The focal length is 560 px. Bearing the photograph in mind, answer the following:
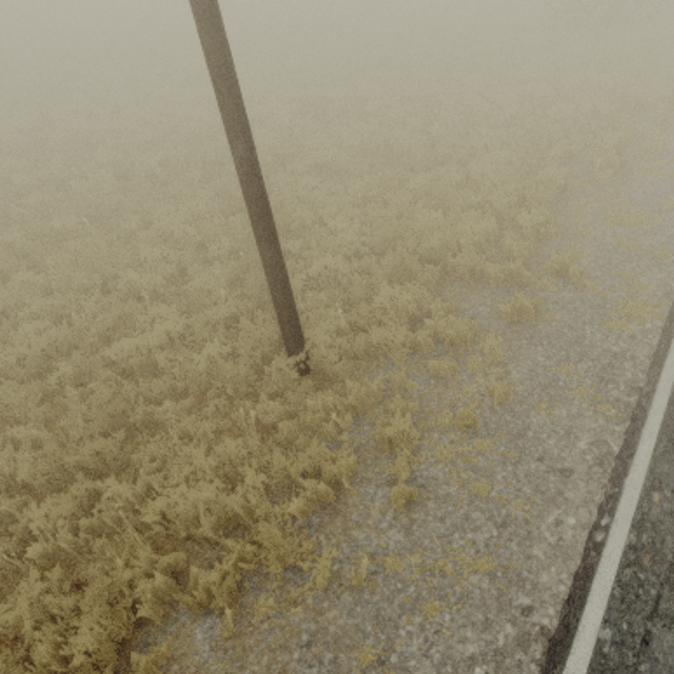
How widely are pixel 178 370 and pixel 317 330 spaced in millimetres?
2138

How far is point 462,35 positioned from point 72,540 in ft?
75.1

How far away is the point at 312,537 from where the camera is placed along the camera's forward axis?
608cm

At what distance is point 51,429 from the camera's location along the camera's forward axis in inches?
327

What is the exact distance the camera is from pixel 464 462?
644 cm

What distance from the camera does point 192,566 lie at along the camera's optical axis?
5.65 metres

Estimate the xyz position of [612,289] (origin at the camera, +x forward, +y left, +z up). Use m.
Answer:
(8.52, -4.50, 0.77)

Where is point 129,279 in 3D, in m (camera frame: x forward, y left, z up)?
(10.48, 3.54, 1.01)

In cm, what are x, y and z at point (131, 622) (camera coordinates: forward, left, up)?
(568, 190, -272)

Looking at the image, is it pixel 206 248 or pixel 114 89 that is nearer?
pixel 206 248

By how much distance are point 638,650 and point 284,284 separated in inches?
217

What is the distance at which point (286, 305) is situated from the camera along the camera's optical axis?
758 centimetres

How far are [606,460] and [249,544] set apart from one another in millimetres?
4024

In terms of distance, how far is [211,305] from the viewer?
31.2 ft

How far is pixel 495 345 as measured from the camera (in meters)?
7.44

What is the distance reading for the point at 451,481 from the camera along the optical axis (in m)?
6.29

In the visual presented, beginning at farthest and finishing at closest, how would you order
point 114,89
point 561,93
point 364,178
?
point 114,89
point 561,93
point 364,178

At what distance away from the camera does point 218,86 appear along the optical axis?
232 inches

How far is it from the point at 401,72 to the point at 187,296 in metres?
13.6

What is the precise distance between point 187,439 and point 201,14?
16.1 ft

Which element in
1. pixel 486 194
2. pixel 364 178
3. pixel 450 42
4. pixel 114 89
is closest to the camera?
pixel 486 194

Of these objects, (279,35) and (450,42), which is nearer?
(450,42)

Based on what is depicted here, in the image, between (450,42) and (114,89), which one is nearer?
(114,89)
